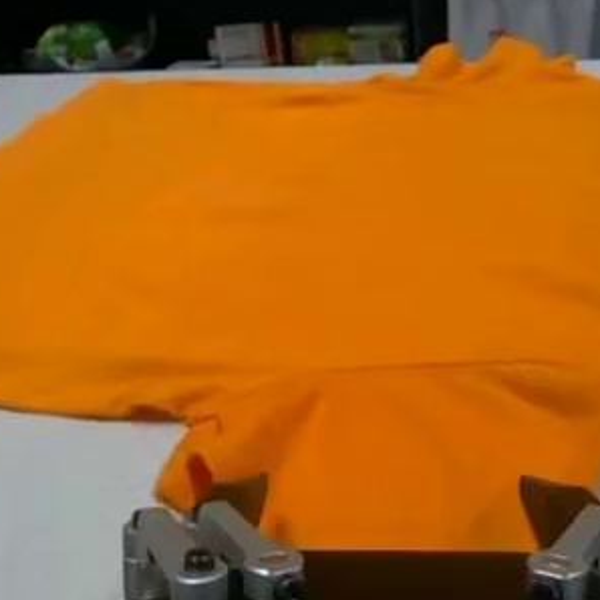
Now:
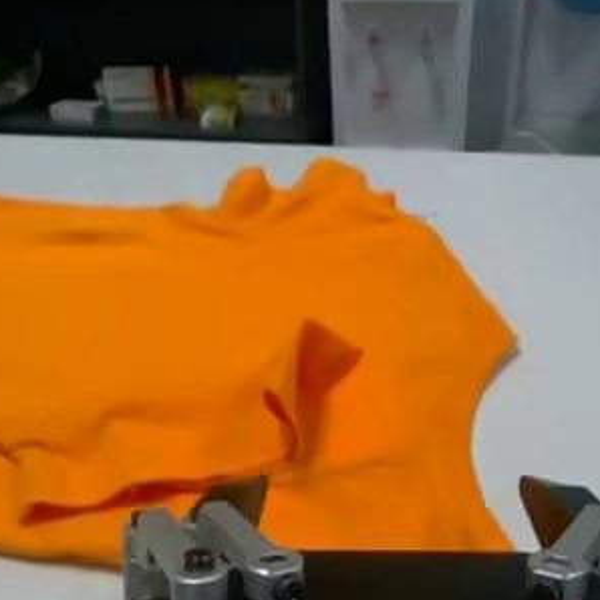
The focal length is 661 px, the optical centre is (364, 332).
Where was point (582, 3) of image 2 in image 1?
out of view
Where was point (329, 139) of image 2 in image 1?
hidden
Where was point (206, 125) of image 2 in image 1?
hidden
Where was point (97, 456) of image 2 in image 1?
[355, 323]
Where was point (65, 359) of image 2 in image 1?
[296, 247]
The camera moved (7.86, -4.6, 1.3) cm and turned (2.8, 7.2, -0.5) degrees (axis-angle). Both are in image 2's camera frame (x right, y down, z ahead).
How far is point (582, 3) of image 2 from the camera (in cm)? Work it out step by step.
Match in image 1: out of view, so can't triangulate
Depth: about 129.3 cm
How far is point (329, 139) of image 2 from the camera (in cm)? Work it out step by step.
Match in image 1: hidden, so can't triangulate
Depth: about 164.7 cm
